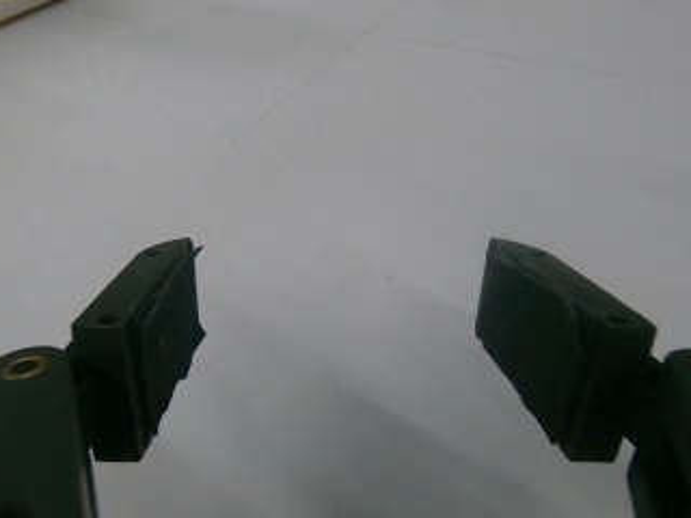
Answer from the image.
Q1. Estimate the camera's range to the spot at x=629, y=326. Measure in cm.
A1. 7.1 cm

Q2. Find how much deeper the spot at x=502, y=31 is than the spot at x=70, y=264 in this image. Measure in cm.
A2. 11.9 cm

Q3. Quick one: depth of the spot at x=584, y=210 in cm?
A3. 17.9 cm

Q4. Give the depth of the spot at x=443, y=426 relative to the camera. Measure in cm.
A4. 12.4 cm

